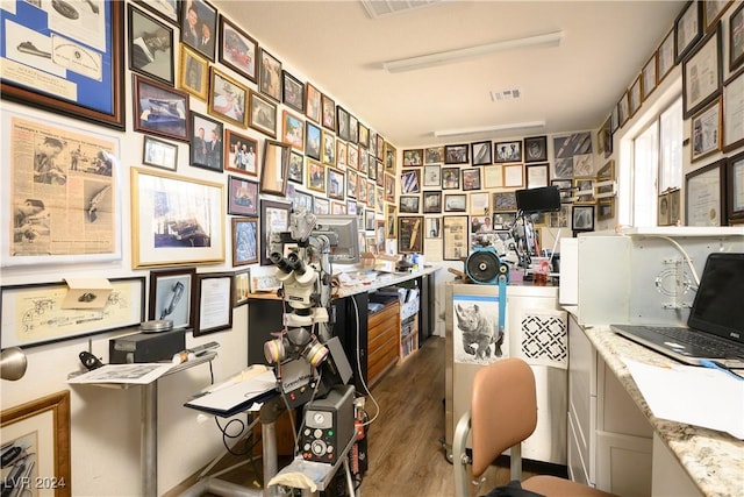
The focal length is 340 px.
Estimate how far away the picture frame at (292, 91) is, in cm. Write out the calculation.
Edge pixels: (283, 70), (303, 112)
True size ≈ 37.7 cm
Size in pixels = √((303 - 283)² + (112 - 70)²) = 47 px
Depth = focal length · true size / size in pixels = 340 · 37.7 / 47 = 272.7 cm
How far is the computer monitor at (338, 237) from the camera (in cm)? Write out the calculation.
Edge pixels: (337, 215), (337, 264)
True size ≈ 28.0 cm
Size in pixels = 264 - 215 = 49 px
Depth = focal length · true size / size in pixels = 340 · 28.0 / 49 = 194.3 cm
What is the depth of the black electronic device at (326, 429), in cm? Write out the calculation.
Edge pixels: (333, 388), (332, 464)
True size ≈ 31.1 cm
Size in pixels = √((333 - 332)² + (464 - 388)²) = 76 px
Depth = focal length · true size / size in pixels = 340 · 31.1 / 76 = 139.1 cm
